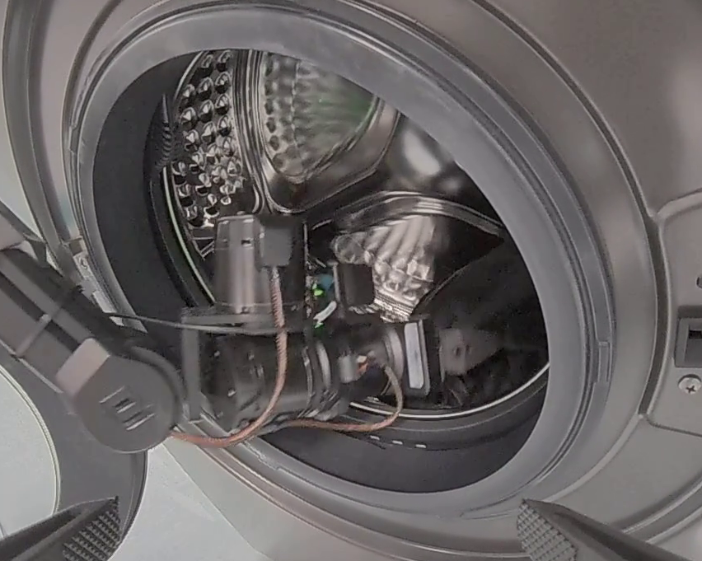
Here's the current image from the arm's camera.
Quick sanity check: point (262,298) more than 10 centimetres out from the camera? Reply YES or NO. YES
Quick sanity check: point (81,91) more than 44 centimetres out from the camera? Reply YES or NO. NO
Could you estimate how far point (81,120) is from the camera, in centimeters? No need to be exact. approx. 20 centimetres
